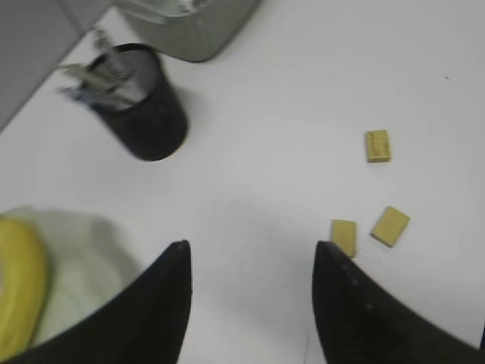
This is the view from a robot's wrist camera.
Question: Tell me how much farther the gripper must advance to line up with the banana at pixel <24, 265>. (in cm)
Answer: 18.7

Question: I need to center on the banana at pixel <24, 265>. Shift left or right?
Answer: left

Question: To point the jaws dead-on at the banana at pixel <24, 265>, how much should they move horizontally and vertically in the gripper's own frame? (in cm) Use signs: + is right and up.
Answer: -20.3, -13.4

